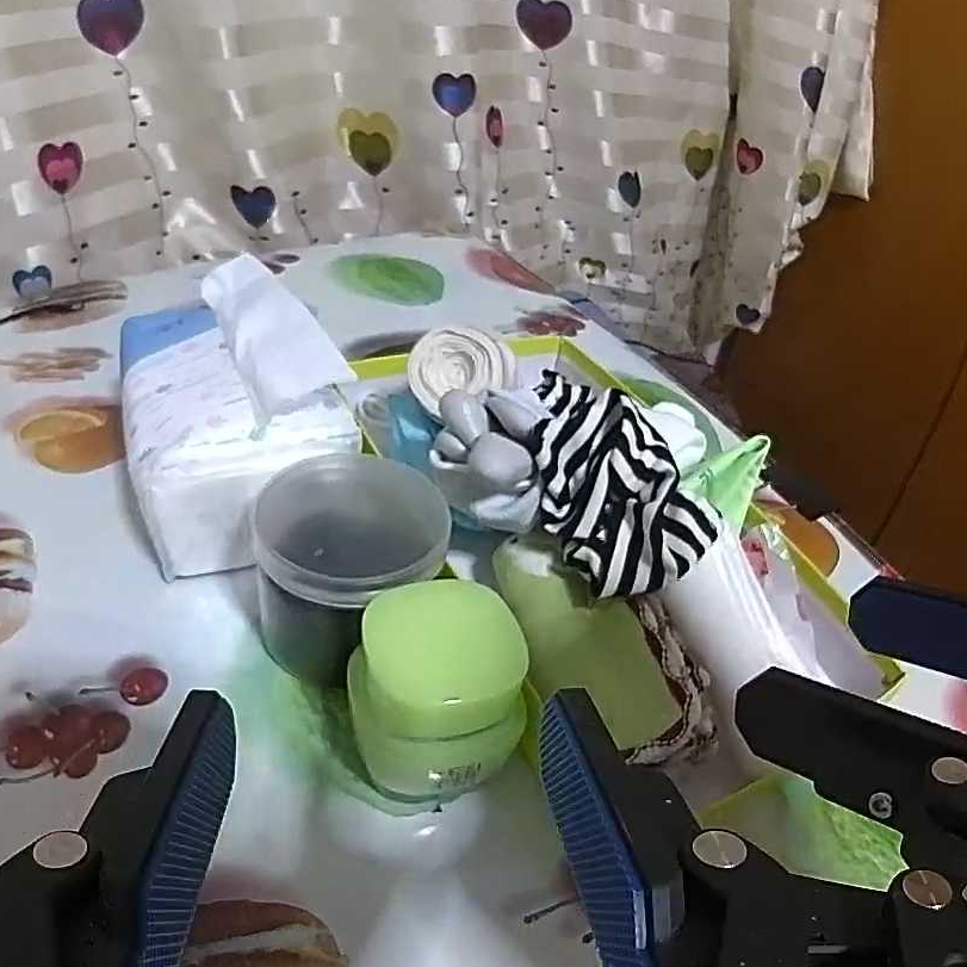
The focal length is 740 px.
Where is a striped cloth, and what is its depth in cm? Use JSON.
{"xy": [613, 510], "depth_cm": 25.3}
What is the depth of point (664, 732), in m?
0.218
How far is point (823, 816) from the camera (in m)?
0.228
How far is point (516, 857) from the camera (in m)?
0.220
